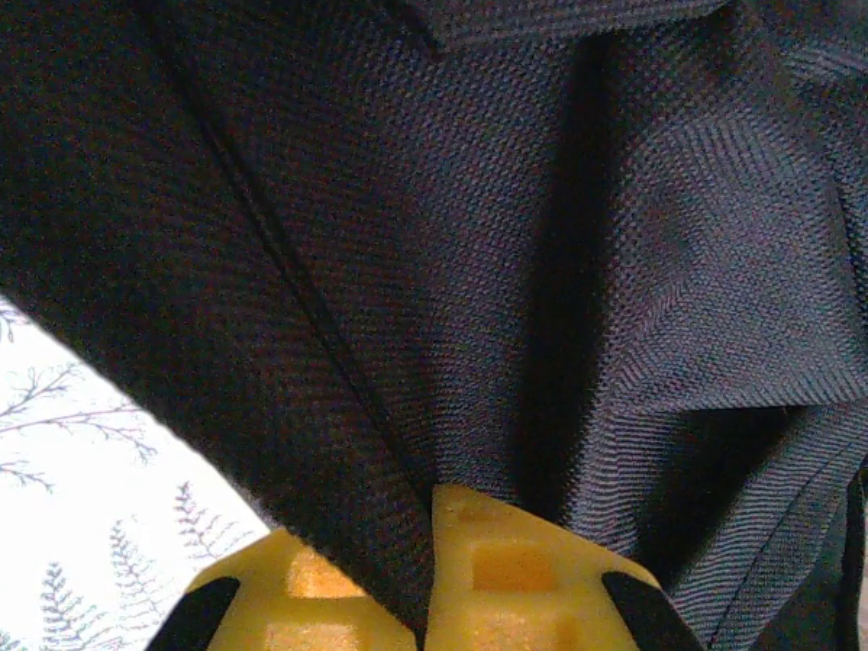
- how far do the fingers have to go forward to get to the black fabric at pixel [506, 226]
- 4.3 cm
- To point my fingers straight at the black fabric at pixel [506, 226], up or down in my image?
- Up
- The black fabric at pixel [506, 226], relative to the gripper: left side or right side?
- Right
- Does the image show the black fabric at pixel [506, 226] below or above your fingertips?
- Above
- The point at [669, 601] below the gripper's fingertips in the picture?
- Yes
